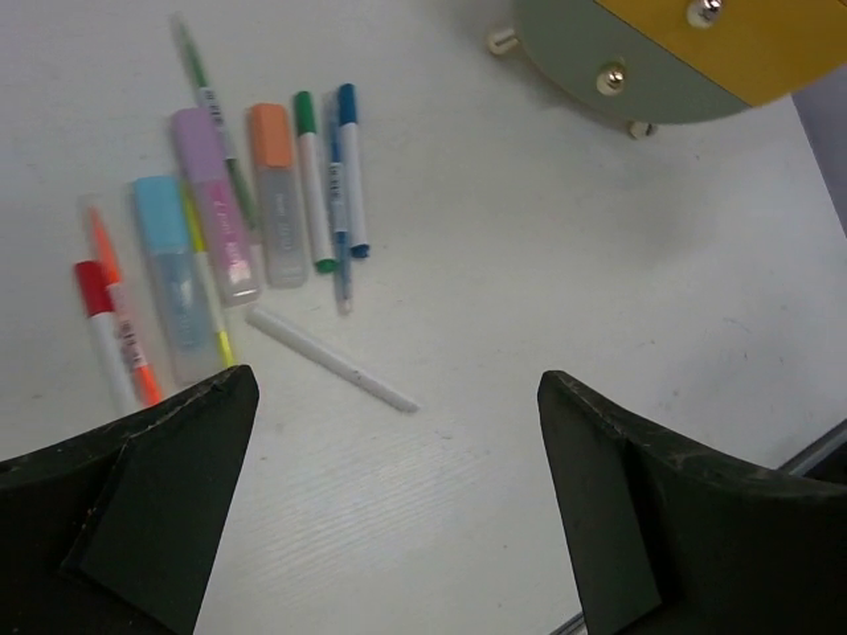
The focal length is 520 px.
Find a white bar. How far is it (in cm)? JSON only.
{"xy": [269, 323], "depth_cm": 31.7}
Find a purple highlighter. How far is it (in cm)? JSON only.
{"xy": [195, 135], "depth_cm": 30.7}
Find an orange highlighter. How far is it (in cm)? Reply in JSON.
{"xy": [136, 364], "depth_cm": 28.4}
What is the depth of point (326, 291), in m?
0.338
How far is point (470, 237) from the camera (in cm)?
38.9
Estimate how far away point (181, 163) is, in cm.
31.5
